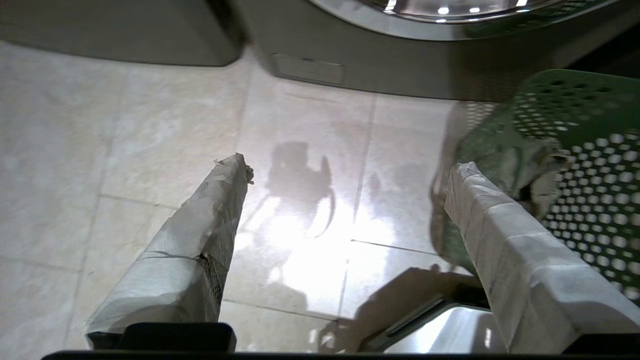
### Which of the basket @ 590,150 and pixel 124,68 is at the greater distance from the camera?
Pixel 124,68

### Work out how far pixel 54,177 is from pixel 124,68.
Approx. 0.378 m

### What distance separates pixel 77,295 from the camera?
Approx. 0.901 m

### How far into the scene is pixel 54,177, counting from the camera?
Approx. 0.948 m

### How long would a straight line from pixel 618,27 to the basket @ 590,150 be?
Approx. 0.259 m

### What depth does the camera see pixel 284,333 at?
Approx. 0.848 m

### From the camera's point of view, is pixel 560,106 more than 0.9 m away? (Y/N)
N

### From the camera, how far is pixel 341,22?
Approx. 0.571 m

